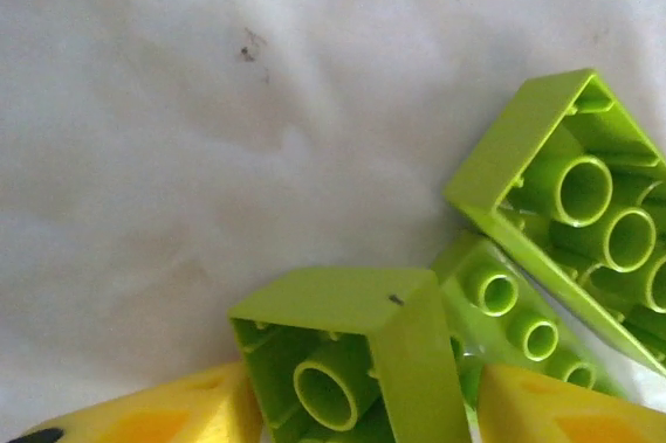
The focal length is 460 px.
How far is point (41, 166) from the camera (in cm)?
7.7
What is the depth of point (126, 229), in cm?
8.2
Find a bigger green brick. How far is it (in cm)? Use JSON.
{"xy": [565, 181], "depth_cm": 9.2}
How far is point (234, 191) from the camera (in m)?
0.09
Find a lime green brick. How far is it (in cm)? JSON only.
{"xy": [347, 353], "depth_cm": 7.6}
